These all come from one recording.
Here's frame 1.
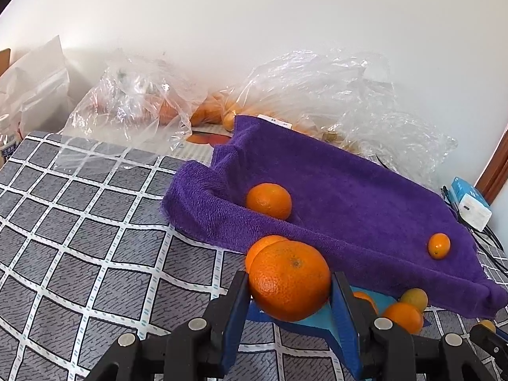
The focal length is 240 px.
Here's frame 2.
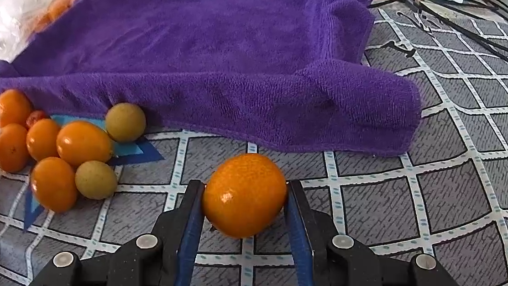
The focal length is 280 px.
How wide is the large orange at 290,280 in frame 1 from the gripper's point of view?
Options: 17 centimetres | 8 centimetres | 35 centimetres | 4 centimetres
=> 4 centimetres
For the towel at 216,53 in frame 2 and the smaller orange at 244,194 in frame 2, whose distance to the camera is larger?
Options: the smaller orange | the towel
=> the towel
